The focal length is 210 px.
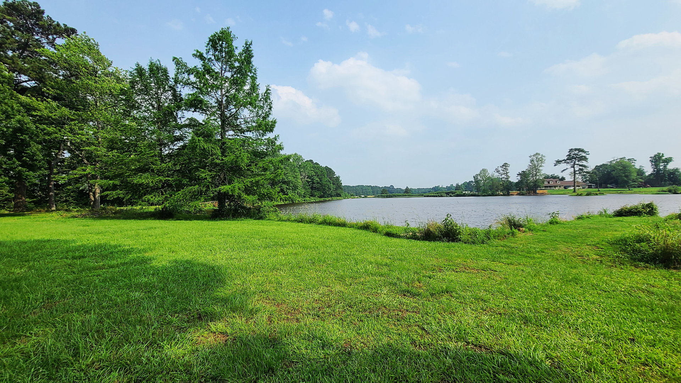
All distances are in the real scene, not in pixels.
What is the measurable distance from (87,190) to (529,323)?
33.1 metres

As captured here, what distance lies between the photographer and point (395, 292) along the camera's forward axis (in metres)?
3.37

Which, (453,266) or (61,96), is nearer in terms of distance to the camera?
(453,266)

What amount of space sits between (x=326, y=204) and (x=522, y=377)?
39.0 metres

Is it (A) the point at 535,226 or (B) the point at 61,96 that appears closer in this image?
(A) the point at 535,226

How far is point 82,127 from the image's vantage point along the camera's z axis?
639 inches

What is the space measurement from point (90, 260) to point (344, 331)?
5.71 meters

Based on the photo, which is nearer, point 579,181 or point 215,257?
point 215,257

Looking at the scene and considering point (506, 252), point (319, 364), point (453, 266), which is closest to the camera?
point (319, 364)

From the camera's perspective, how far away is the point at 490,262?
5.06m

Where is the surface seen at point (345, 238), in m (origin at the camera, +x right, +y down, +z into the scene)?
(0.20, 1.72, 7.78)

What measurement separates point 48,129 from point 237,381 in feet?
76.9

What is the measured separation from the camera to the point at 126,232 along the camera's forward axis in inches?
305

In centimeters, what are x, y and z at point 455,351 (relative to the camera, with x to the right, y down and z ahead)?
(110, 154, 205)

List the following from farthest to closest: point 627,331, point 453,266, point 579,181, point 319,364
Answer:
point 579,181
point 453,266
point 627,331
point 319,364

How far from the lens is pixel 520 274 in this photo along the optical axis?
13.6ft

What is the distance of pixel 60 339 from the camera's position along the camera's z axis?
2053 millimetres

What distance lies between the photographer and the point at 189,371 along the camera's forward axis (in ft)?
5.96

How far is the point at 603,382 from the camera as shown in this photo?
1.70 meters

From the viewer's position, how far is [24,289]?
3043mm

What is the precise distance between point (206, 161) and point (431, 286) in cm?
1573

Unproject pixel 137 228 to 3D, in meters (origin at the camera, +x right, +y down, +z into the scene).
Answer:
(-8.40, 1.53, 8.85)

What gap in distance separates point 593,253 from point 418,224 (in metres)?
5.79
